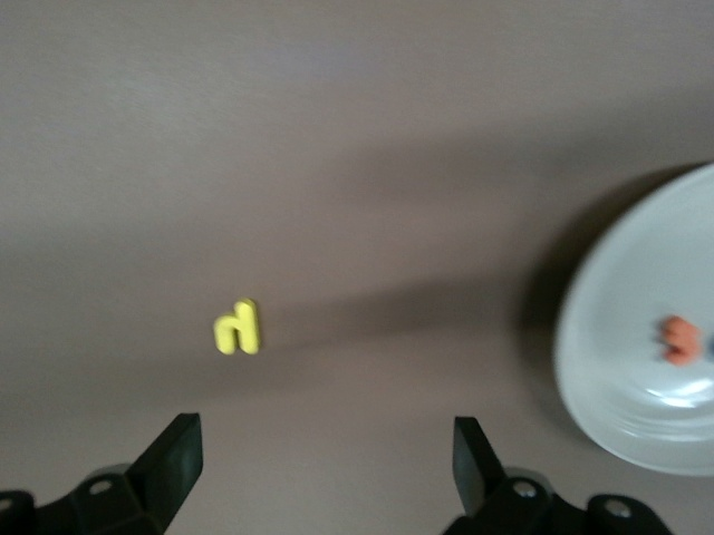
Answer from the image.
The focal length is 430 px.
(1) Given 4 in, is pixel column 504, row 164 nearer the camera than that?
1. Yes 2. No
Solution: 2.
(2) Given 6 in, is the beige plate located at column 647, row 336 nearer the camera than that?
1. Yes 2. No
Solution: 2.
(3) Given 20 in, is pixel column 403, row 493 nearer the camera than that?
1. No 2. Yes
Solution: 2.
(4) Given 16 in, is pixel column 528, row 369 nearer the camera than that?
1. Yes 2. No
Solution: 1.
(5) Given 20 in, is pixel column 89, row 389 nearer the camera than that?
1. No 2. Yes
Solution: 2.
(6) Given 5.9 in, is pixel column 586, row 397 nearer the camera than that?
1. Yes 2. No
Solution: 2.
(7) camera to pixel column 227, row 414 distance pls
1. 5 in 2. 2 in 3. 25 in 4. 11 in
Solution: 4.
